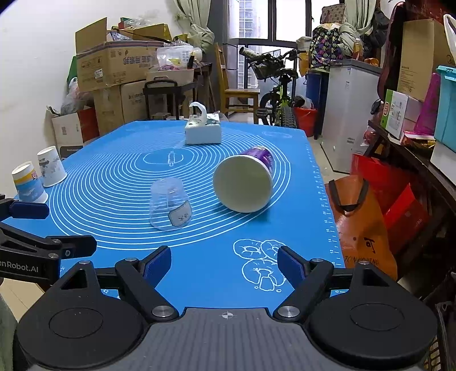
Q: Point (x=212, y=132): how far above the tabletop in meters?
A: 0.030
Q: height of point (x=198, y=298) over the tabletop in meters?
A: 0.000
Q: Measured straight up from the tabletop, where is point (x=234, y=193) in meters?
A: 0.029
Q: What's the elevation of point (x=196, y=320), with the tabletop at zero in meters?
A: 0.127
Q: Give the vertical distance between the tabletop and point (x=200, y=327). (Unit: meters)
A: 0.129
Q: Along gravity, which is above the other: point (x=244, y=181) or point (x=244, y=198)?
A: point (x=244, y=181)
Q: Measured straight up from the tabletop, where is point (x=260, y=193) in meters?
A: 0.035
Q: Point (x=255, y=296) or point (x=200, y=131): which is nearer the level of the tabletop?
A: point (x=255, y=296)
